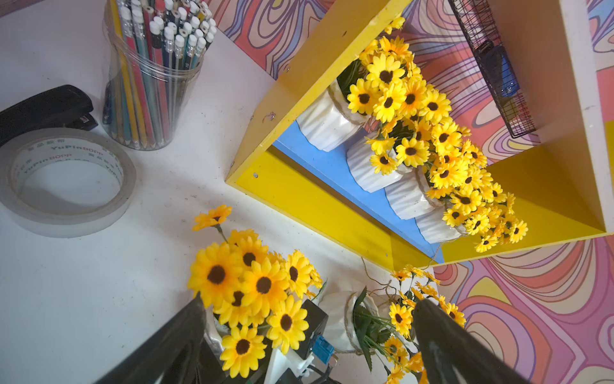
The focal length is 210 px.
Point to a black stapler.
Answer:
(43,109)

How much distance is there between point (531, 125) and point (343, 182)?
0.446 meters

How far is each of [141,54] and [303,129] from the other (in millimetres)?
193

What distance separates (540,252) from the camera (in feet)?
2.174

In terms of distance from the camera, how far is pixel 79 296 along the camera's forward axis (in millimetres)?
218

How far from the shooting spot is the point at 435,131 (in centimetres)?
26.0

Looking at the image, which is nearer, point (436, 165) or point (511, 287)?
point (436, 165)

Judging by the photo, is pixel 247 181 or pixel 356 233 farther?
pixel 356 233

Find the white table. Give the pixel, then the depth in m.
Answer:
(83, 283), 0.223 m

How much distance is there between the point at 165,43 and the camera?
18.7cm

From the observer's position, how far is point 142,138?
283mm

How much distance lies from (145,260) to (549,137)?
0.665m

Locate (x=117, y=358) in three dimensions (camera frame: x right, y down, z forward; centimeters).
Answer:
(-19.5, 16.3, 21.9)

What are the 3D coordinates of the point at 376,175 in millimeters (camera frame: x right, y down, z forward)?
(112, -20, 349)

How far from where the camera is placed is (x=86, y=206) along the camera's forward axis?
0.243 metres

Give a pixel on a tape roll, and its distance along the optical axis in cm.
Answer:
(71, 223), 20.2 cm

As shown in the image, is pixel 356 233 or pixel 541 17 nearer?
pixel 541 17

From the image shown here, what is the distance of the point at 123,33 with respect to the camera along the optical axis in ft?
0.598

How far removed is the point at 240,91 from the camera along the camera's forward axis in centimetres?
47.8

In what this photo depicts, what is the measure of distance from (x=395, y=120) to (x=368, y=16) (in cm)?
10.5
